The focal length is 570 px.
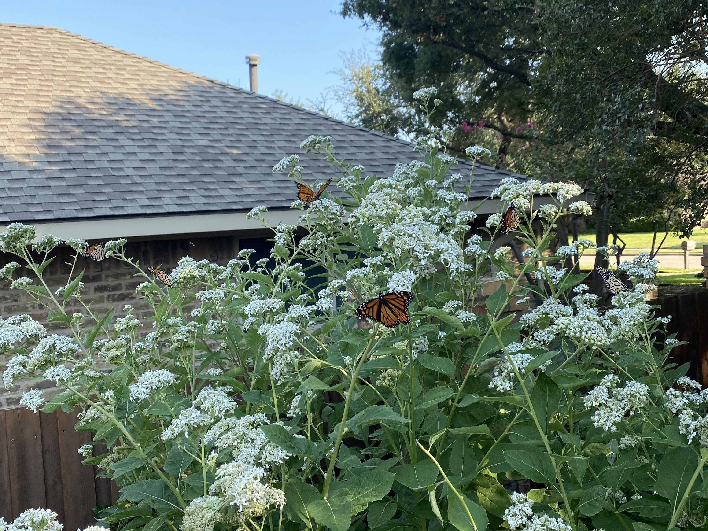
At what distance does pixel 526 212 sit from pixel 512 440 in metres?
6.32

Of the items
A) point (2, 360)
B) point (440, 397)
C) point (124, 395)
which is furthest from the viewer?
point (2, 360)

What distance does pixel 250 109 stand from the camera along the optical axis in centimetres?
986

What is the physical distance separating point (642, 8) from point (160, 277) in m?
7.27

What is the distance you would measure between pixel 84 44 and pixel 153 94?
2317mm

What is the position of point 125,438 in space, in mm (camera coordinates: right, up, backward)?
(-798, -604, -1979)

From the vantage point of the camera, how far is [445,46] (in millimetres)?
16375

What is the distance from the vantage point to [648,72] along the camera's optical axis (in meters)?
7.85

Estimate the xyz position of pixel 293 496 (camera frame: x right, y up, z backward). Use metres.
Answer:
(-0.16, -0.61, -1.50)

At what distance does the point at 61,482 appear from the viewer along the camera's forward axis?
3387 millimetres

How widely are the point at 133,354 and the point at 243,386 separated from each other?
48cm

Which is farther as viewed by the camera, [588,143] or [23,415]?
[588,143]

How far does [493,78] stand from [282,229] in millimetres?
15776

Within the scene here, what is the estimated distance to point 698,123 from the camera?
8039 mm

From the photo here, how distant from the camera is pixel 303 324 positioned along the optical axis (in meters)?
2.38

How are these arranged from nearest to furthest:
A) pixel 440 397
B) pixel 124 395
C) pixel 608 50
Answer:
pixel 440 397 < pixel 124 395 < pixel 608 50

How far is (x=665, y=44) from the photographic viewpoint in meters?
7.39

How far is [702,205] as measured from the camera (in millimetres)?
7918

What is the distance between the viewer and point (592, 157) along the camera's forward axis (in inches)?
332

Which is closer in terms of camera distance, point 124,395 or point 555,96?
point 124,395

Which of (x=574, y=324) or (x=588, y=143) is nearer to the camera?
(x=574, y=324)

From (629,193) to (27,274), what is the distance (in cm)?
823

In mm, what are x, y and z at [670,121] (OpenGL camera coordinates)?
(4613, 2106, -8258)
